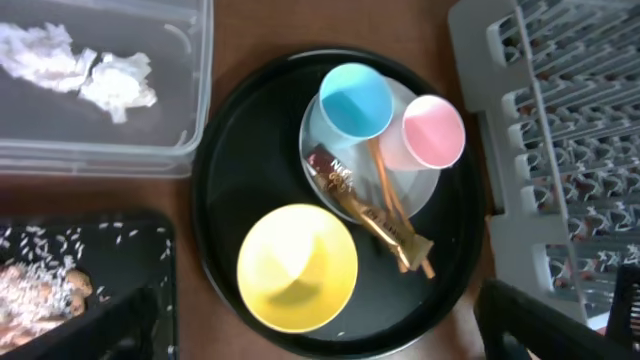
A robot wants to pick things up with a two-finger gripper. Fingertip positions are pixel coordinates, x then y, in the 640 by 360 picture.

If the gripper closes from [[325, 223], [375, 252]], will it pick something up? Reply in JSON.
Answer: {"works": false, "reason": "finger_hits_object"}

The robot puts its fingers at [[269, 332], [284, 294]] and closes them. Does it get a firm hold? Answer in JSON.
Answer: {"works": true}

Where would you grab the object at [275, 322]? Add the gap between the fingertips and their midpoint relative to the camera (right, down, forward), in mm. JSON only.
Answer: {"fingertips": [[295, 257], [364, 268]], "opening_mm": 81, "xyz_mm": [11, 89, 352]}

